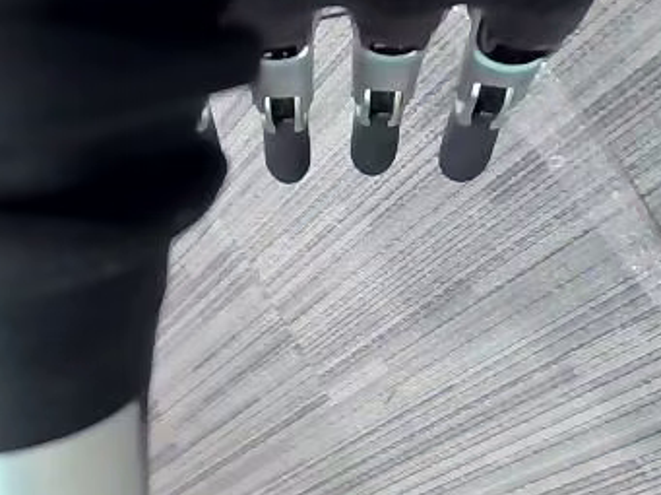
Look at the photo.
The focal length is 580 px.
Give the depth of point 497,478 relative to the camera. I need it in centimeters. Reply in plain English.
It's about 66.5 centimeters away.
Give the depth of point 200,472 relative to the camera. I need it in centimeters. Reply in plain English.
It's about 94.5 centimeters away.
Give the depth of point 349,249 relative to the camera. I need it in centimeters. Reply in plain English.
It's about 73.3 centimeters away.
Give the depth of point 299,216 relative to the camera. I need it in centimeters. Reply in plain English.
It's about 76.8 centimeters away.
